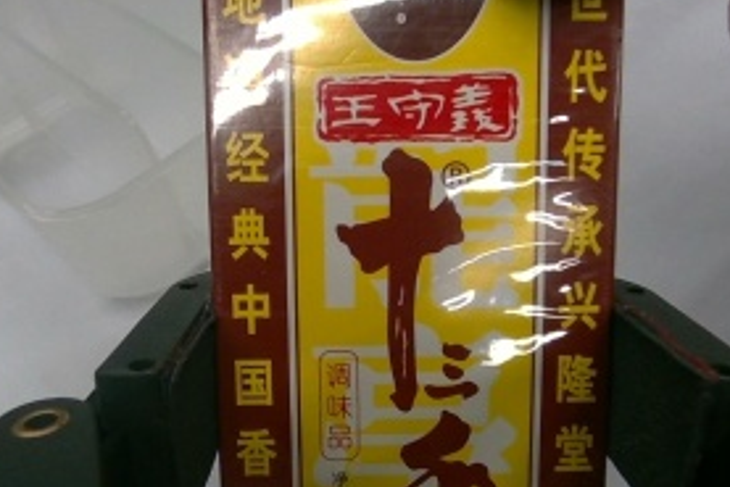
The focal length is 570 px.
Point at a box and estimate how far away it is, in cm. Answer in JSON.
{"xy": [415, 80], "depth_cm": 7.3}
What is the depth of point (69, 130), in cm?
24.2
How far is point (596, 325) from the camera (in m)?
0.076
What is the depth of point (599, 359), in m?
0.076
